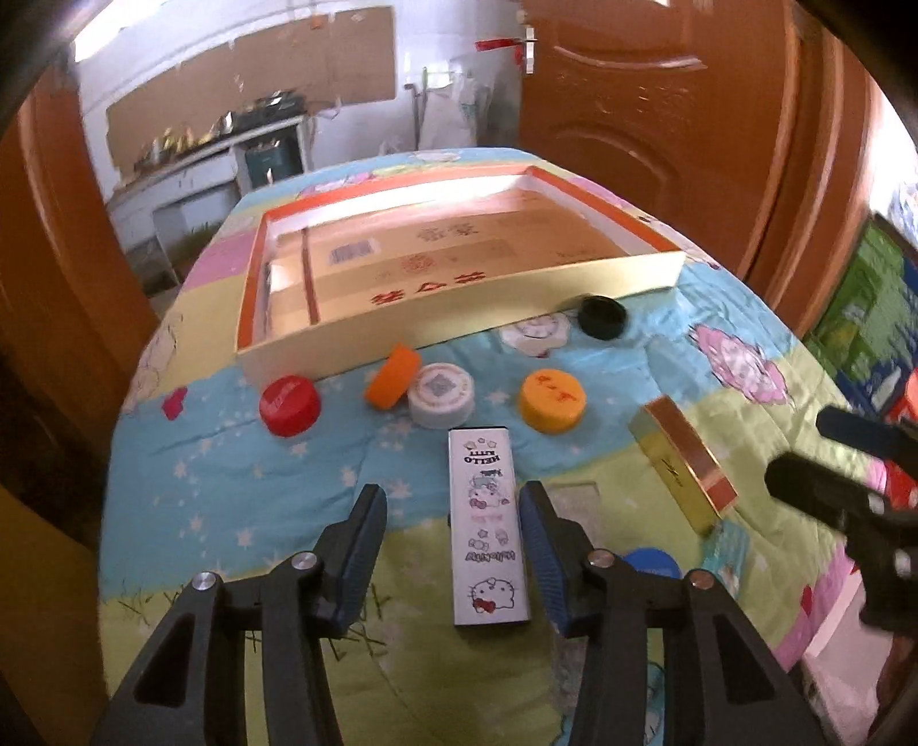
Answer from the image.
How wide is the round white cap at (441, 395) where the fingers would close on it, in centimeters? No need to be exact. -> 3
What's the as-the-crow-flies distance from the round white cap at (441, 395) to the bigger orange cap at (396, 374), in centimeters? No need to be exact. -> 2
